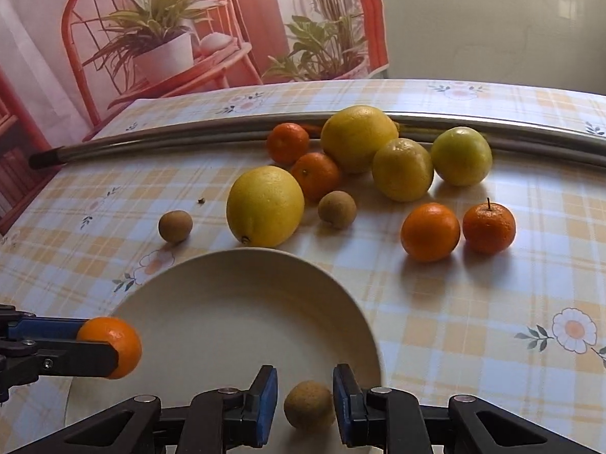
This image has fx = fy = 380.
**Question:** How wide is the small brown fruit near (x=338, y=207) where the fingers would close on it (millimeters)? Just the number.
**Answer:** 27

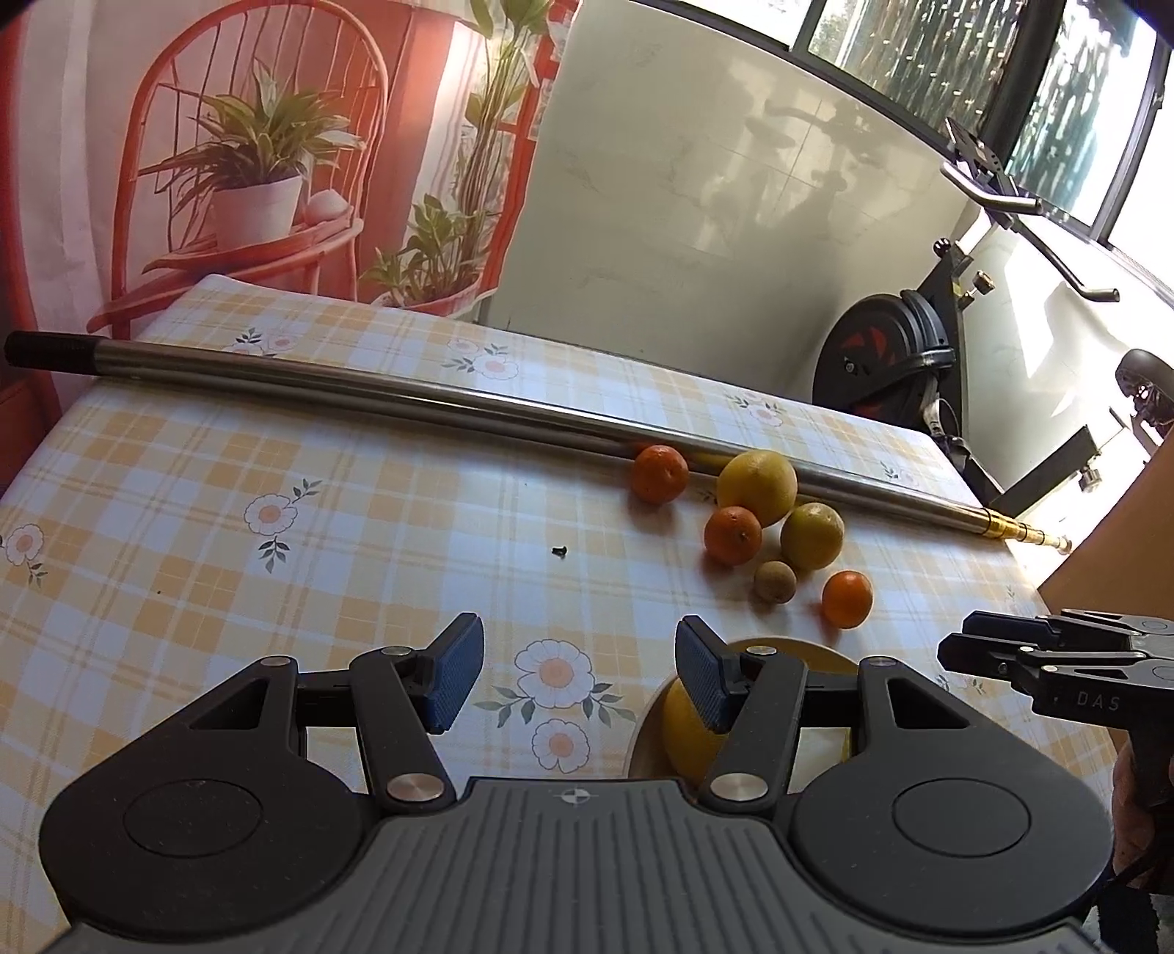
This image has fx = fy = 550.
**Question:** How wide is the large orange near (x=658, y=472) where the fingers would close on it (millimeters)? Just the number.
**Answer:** 38

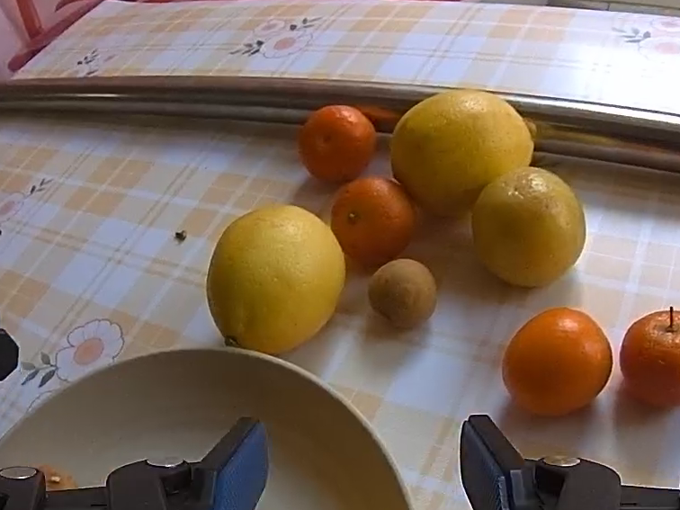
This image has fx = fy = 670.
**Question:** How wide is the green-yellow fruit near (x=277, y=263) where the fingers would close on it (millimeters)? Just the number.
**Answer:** 52

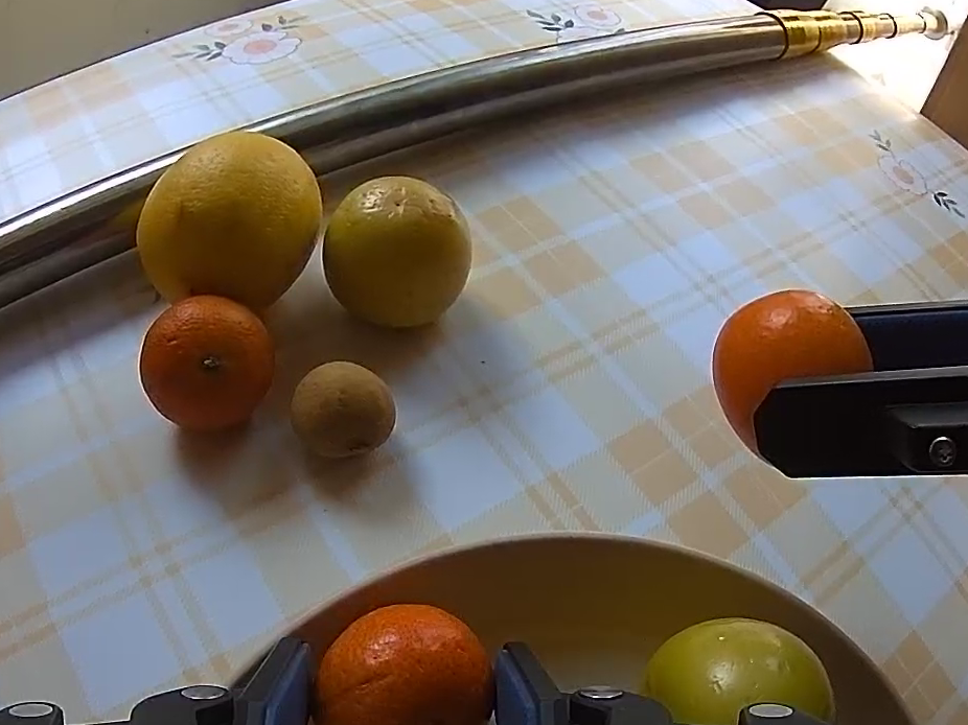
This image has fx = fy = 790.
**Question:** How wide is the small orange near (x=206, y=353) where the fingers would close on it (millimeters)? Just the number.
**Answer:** 37

